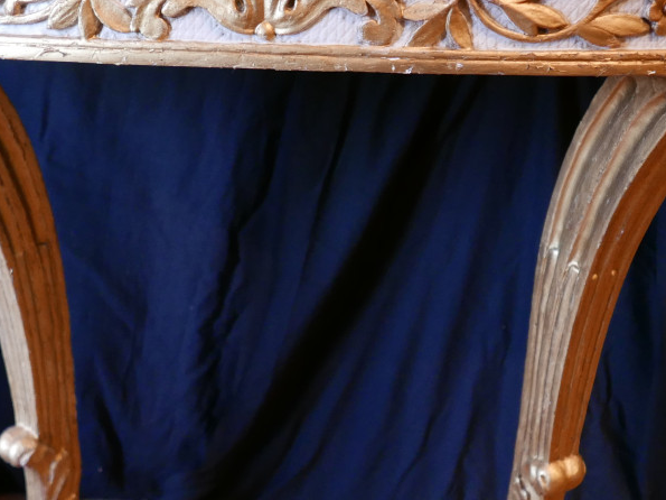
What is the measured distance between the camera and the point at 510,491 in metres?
0.97

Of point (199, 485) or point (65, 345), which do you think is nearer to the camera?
point (65, 345)

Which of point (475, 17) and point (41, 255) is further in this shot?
point (41, 255)

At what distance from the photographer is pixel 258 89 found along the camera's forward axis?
3.36 ft

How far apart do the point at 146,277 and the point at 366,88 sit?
1.14ft

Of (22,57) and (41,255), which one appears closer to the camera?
(22,57)

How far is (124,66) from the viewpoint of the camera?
41.3 inches

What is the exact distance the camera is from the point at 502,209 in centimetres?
107

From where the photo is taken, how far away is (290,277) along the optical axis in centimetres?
109

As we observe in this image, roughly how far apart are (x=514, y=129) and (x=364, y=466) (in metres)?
0.45

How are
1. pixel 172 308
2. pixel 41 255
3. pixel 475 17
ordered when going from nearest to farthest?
pixel 475 17
pixel 41 255
pixel 172 308

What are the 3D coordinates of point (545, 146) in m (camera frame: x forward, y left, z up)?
(1.04, -0.24, 0.12)

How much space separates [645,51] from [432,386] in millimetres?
613

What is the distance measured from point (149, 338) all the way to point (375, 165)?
1.14 feet

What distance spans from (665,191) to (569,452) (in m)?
0.28

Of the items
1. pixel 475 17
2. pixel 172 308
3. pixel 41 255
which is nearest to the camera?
pixel 475 17

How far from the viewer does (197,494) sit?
1166mm

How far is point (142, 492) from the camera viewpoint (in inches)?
46.7

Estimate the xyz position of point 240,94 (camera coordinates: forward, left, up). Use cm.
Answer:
(103, 10, 17)

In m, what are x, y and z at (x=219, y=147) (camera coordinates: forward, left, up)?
(1.04, 0.13, 0.12)

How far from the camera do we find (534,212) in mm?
1061

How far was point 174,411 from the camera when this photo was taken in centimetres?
114

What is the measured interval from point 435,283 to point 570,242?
10.1 inches
